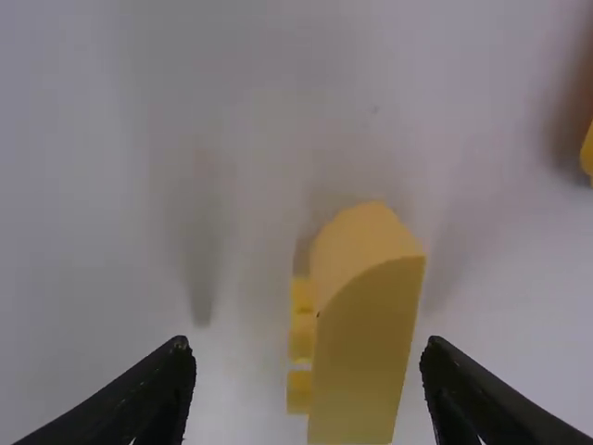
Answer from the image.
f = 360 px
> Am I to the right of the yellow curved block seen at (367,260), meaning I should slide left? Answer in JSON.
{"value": false}
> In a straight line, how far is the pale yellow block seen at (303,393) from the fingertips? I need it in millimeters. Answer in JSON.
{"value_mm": 15}
